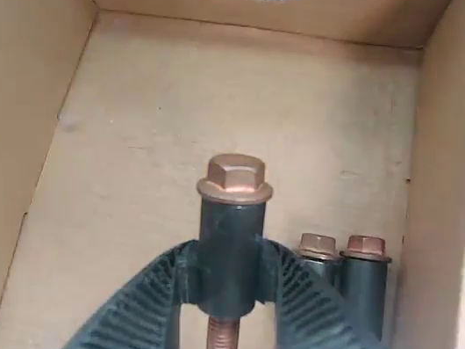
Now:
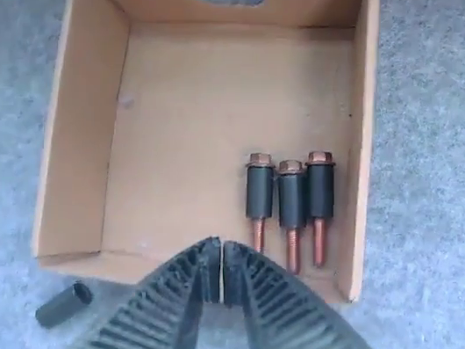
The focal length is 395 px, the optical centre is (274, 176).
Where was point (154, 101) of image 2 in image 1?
[112, 126]
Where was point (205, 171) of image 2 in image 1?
[172, 241]
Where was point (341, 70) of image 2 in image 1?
[398, 110]
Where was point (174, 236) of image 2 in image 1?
hidden
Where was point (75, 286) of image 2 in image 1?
out of view
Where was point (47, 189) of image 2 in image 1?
out of view
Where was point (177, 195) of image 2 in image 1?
[123, 275]
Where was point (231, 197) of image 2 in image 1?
hidden
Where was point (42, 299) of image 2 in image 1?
out of view
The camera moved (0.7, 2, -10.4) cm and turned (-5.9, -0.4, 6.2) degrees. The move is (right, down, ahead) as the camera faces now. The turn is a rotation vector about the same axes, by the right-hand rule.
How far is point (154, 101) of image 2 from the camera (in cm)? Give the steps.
Same point in image 1: (112, 126)
Lens distortion: small
Without the rotation = (112, 126) rotated by (5.9, 0.4, -6.2) degrees = (106, 102)
Disparity in x = 106 - 154 = -48 px
Pixels from centre = 106 - 274 = -168 px
Depth = (focal length * move right - pixels from centre * move ahead) / disparity = (395 * 0.7 - (-168) * (-10.4)) / (-48) = (276.5 - 1747.2) / (-48) = -1470.7 / (-48) = 30.6 cm
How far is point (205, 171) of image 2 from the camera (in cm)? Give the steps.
Same point in image 1: (172, 241)
Lens distortion: small
Without the rotation = (172, 241) rotated by (5.9, 0.4, -6.2) degrees = (182, 210)
Disparity in y = 210 - 171 = 39 px
Pixels from centre = 210 - 176 = 34 px
Depth = (focal length * move down - pixels from centre * move ahead) / disparity = (395 * 2 - 34 * (-10.4)) / 39 = (790 - (-353.6)) / 39 = 1143.6 / 39 = 29.3 cm
